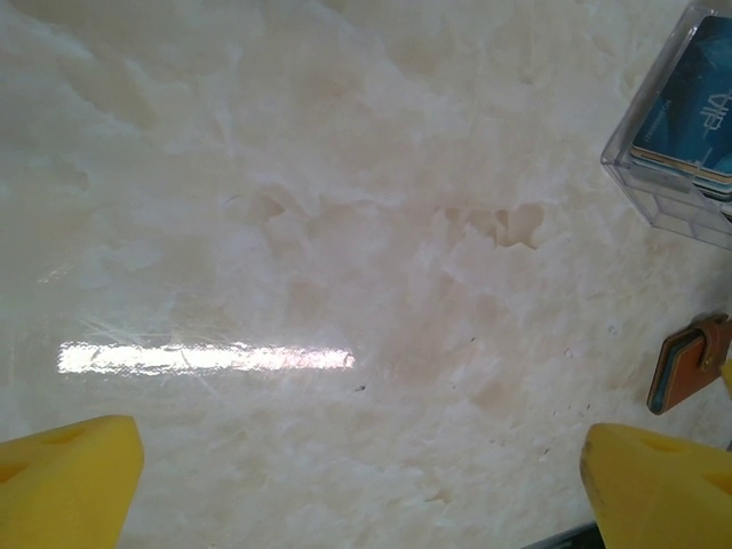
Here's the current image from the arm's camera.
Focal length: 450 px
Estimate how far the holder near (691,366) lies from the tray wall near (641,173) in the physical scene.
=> 0.265 m
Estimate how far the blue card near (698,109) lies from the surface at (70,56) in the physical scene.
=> 0.306 m
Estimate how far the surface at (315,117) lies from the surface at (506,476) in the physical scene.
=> 0.304 m
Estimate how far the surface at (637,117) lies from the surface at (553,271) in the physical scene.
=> 0.105 m
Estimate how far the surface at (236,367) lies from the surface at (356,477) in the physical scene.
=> 0.112 m
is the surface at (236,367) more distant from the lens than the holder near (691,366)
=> no
